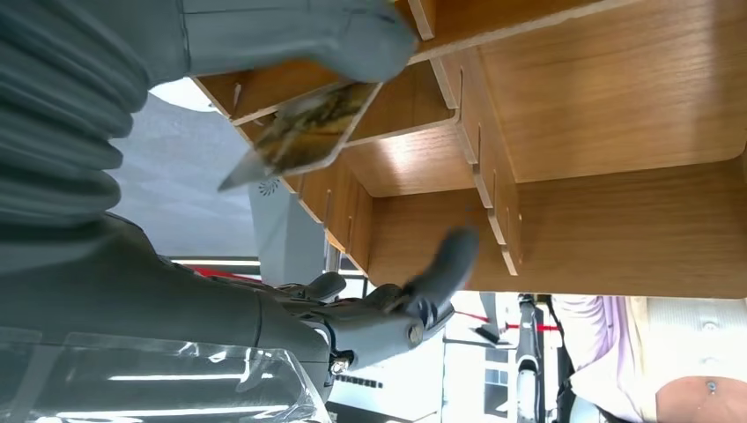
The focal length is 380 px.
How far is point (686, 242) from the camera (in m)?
0.165
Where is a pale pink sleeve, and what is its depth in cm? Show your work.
Pixel: (580, 308)
Endpoints: (565, 332), (607, 320)
Apparent span = √((607 - 565)² + (332 - 320)²) = 44 px
True span ≈ 8.3 cm
Depth = focal length · true span / apparent span = 380 · 8.3 / 44 = 71.7 cm
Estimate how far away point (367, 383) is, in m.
5.263
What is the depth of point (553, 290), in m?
0.187
